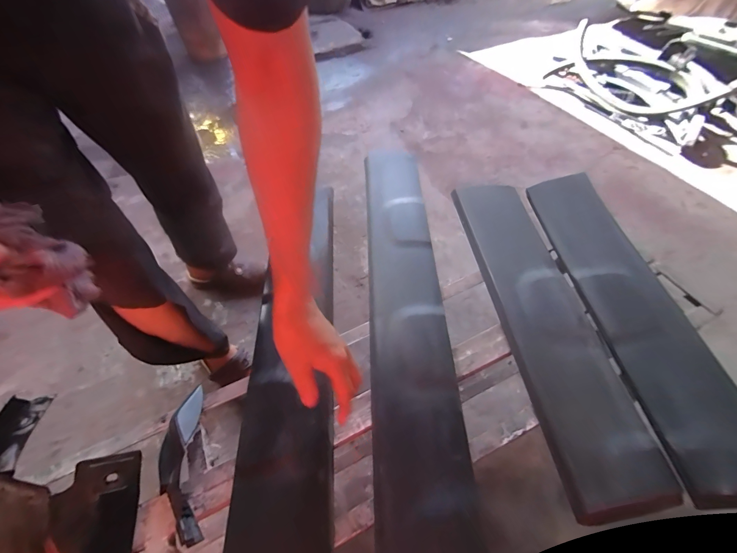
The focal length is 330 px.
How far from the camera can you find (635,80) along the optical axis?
1.60 m

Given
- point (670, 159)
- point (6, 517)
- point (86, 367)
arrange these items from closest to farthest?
point (6, 517) < point (86, 367) < point (670, 159)

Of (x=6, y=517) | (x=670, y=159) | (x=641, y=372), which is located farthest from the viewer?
(x=670, y=159)

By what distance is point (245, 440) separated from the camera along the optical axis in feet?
1.54

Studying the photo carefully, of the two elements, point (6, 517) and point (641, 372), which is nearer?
point (6, 517)

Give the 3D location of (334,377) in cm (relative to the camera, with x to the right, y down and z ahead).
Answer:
(-4.0, 11.9, 38.3)

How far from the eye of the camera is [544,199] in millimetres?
709

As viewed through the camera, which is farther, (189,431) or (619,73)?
(619,73)

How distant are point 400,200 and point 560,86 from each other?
67.25 inches

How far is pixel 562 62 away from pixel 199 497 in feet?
7.76

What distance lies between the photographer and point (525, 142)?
1.50m

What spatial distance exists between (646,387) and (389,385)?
15.35 inches

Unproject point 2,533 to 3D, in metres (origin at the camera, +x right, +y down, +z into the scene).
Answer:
(-0.427, 0.300, 0.381)

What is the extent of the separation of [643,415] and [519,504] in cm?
39.1

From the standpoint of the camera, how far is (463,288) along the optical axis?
61.6 cm

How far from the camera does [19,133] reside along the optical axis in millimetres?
362

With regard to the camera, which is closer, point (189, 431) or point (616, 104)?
point (189, 431)

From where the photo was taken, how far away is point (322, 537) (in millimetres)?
411

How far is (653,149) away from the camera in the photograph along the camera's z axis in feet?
4.83

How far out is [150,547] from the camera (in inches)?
16.49

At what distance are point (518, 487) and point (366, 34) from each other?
2721 mm

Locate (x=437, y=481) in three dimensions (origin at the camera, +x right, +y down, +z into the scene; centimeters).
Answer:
(9.0, 26.7, 42.5)

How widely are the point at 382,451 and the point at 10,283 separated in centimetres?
44.4
